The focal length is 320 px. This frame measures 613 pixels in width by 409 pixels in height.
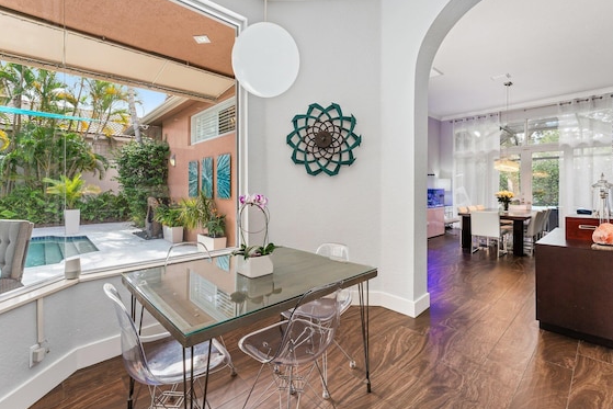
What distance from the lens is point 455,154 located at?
815cm

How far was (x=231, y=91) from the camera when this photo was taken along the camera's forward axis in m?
2.98

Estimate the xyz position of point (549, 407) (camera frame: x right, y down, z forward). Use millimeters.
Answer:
(1340, 1116, 1843)

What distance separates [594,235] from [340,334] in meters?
2.13

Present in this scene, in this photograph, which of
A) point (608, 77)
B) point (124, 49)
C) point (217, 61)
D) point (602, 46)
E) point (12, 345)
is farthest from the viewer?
point (608, 77)

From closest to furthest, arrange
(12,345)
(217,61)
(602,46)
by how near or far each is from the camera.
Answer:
(12,345) → (217,61) → (602,46)

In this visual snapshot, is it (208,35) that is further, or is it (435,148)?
(435,148)

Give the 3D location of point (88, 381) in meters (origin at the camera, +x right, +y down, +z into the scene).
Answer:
(-1.37, 1.10, 1.98)

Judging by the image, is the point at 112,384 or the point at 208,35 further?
the point at 208,35

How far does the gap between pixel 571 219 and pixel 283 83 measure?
9.36ft

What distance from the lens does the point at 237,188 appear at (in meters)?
3.00

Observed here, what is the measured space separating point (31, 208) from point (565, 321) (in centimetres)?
392

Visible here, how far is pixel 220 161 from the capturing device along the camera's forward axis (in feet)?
9.74

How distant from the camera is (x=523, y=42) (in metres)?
4.20

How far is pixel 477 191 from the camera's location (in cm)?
786

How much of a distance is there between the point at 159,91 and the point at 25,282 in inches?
65.4

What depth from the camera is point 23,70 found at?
1.81 meters

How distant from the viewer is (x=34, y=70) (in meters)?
1.87

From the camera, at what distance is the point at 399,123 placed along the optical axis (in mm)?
3039

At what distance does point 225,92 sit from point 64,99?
130cm

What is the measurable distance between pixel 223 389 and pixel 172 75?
245 centimetres

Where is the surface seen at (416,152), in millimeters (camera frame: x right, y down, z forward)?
(1019, -487, 2981)
